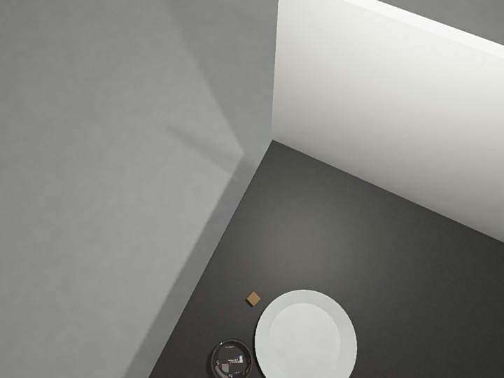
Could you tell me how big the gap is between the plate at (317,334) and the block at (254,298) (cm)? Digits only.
2.8
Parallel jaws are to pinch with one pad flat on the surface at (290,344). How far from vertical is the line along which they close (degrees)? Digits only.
0
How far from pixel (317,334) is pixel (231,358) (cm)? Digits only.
24.3
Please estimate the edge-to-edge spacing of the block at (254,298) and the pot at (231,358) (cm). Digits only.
9.2
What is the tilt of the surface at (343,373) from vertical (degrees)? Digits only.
53
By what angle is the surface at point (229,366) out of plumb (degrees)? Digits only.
90
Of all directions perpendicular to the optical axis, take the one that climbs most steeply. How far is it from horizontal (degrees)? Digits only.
15
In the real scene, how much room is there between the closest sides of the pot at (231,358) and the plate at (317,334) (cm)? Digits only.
1.1
